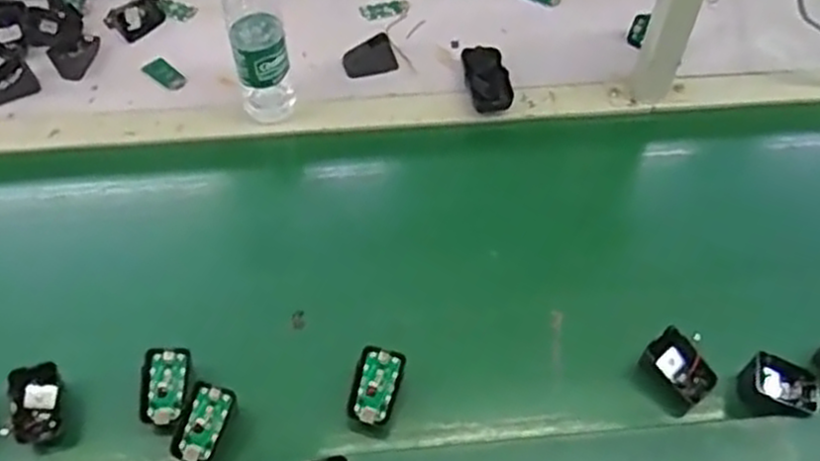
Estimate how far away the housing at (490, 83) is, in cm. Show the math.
Edge pixels: (479, 46), (495, 111)
Real span ≈ 8.5 cm
Span in pixels = sqrt((495 - 479)^2 + (111 - 46)^2) = 67 px
Focal length ≈ 750 px
Depth = focal length * real span / span in pixels = 750 * 8.5 / 67 = 95.1 cm
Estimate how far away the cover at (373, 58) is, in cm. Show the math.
Edge pixels: (343, 67), (392, 49)
Real span ≈ 6.8 cm
Span in pixels = sqrt((392 - 343)^2 + (67 - 49)^2) = 52 px
Depth = focal length * real span / span in pixels = 750 * 6.8 / 52 = 98.1 cm
